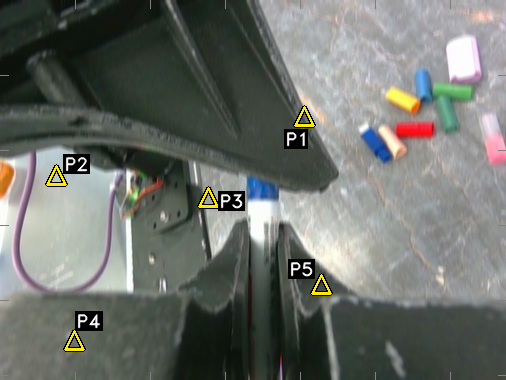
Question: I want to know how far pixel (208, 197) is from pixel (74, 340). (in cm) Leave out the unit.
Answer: 38

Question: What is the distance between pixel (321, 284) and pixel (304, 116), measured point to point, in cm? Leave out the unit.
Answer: 6

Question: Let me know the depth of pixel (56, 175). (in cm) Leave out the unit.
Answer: 62

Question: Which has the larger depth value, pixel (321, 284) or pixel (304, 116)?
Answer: pixel (304, 116)

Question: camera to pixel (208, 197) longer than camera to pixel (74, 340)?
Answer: yes

